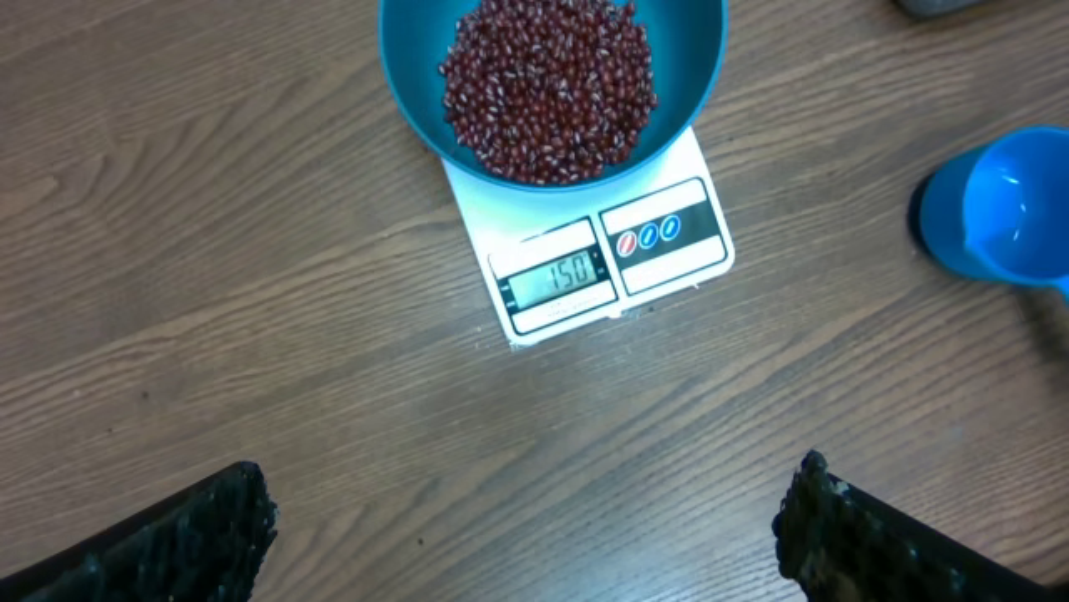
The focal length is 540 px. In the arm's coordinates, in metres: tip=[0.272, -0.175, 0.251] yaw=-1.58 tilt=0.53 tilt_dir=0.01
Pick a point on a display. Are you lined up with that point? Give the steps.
Display: at (565, 275)
Where the gripper would land: (538, 382)
Error right in the picture ≈ 0.016 m
Error up in the picture ≈ 0.068 m
Picture right, in the arm's axes = (cos(yaw), sin(yaw)) = (cos(-1.58), sin(-1.58)) = (-0.009, -1.000)
Picture up, in the arm's axes = (-sin(yaw), cos(yaw)) = (1.000, -0.009)
Move = error right × picture right + error up × picture up = 0.016 × (-0.009, -1.000) + 0.068 × (1.000, -0.009) = (0.068, -0.017) m
Target = tip + move = (0.272, -0.175) + (0.068, -0.017) = (0.340, -0.192) m
Length of the move = √(0.068² + (-0.017)²) = 0.070 m
Lined up (within 0.02 m)? 0.070 ≥ 0.02, so no
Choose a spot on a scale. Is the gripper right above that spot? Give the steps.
Scale: at (603, 248)
Where the gripper would land: (538, 382)
Error right in the picture ≈ 0.040 m
Error up in the picture ≈ 0.084 m
Picture right, in the arm's axes = (cos(yaw), sin(yaw)) = (cos(-1.58), sin(-1.58)) = (-0.009, -1.000)
Picture up, in the arm's axes = (-sin(yaw), cos(yaw)) = (1.000, -0.009)
Move = error right × picture right + error up × picture up = 0.040 × (-0.009, -1.000) + 0.084 × (1.000, -0.009) = (0.084, -0.041) m
Target = tip + move = (0.272, -0.175) + (0.084, -0.041) = (0.356, -0.216) m
Length of the move = √(0.084² + (-0.041)²) = 0.093 m
Lined up (within 0.02 m)? 0.093 ≥ 0.02, so no
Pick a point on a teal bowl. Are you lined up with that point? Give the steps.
Teal bowl: at (680, 47)
Where the gripper would land: (538, 382)
Error right in the picture ≈ 0.078 m
Error up in the picture ≈ 0.190 m
Picture right, in the arm's axes = (cos(yaw), sin(yaw)) = (cos(-1.58), sin(-1.58)) = (-0.009, -1.000)
Picture up, in the arm's axes = (-sin(yaw), cos(yaw)) = (1.000, -0.009)
Move = error right × picture right + error up × picture up = 0.078 × (-0.009, -1.000) + 0.190 × (1.000, -0.009) = (0.189, -0.080) m
Target = tip + move = (0.272, -0.175) + (0.189, -0.080) = (0.461, -0.255) m
Length of the move = √(0.189² + (-0.080)²) = 0.205 m
Lined up (within 0.02 m)? 0.205 ≥ 0.02, so no
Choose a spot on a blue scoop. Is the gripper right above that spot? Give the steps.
Blue scoop: at (996, 194)
Where the gripper would land: (538, 382)
Error right in the picture ≈ 0.296 m
Error up in the picture ≈ 0.123 m
Picture right, in the arm's axes = (cos(yaw), sin(yaw)) = (cos(-1.58), sin(-1.58)) = (-0.009, -1.000)
Picture up, in the arm's axes = (-sin(yaw), cos(yaw)) = (1.000, -0.009)
Move = error right × picture right + error up × picture up = 0.296 × (-0.009, -1.000) + 0.123 × (1.000, -0.009) = (0.120, -0.297) m
Target = tip + move = (0.272, -0.175) + (0.120, -0.297) = (0.392, -0.472) m
Length of the move = √(0.120² + (-0.297)²) = 0.320 m
Lined up (within 0.02 m)? 0.320 ≥ 0.02, so no
